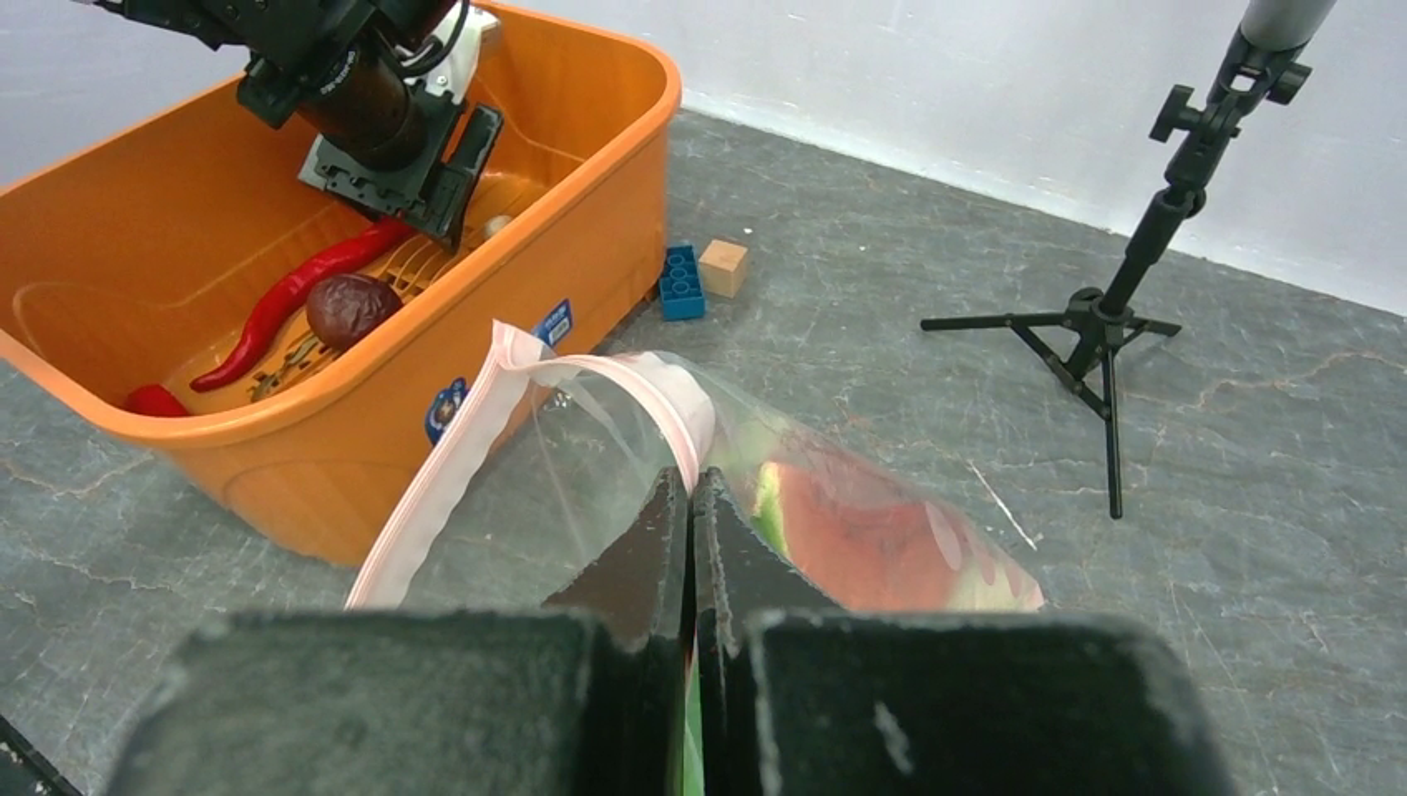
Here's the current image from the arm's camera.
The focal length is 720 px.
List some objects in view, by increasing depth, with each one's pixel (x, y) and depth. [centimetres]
black tripod: [1104, 320]; 43.5 cm
orange plastic bin: [130, 266]; 44.1 cm
red chili pepper: [291, 292]; 52.0 cm
wooden block: [722, 267]; 53.9 cm
blue toy brick: [679, 282]; 54.1 cm

